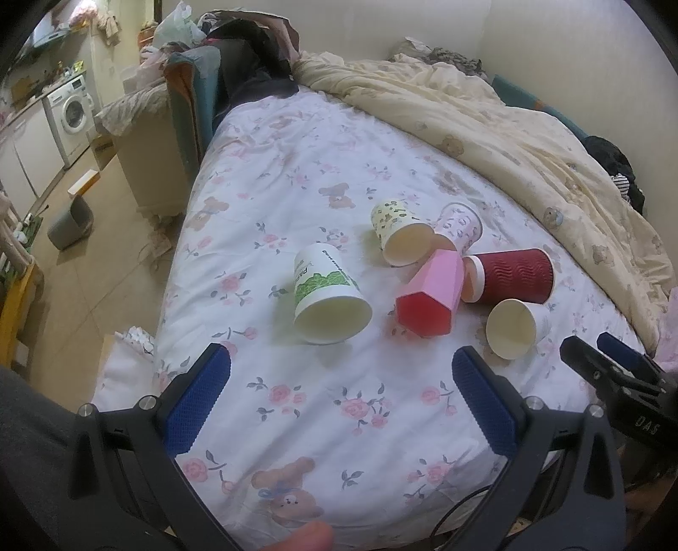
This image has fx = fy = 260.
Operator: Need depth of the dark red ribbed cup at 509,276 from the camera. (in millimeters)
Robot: 271 mm
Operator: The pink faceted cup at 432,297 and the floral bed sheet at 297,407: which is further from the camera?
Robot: The pink faceted cup
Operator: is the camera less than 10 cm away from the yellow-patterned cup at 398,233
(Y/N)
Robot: N
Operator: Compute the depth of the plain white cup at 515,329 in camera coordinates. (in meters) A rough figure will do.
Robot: 0.25 m
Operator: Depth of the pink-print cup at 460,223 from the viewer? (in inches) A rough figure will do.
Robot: 13 in
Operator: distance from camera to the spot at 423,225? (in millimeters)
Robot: 293 mm
